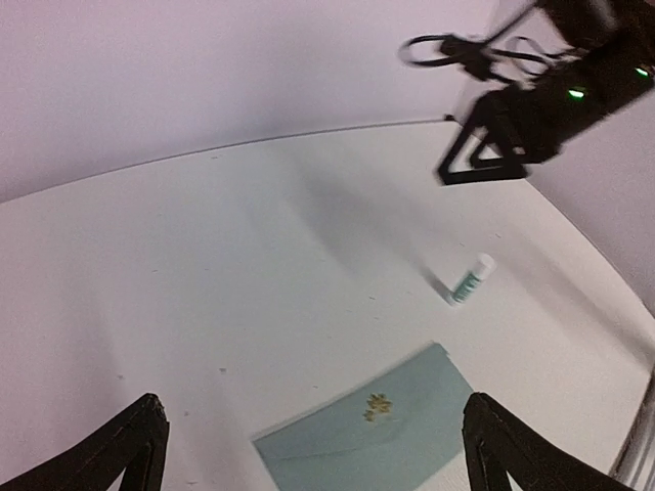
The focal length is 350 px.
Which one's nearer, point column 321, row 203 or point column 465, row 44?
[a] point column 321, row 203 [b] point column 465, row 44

b

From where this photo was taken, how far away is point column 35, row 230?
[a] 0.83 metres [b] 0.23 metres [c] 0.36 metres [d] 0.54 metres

c

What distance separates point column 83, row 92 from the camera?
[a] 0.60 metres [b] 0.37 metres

b

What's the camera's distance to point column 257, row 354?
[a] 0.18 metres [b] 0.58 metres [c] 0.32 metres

c

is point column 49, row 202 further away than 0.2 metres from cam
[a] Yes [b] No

a

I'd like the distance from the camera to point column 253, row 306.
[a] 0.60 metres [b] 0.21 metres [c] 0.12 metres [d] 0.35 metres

d

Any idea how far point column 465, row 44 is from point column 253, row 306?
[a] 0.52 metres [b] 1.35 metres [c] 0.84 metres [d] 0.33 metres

d

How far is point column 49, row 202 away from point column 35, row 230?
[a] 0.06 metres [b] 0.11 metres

a

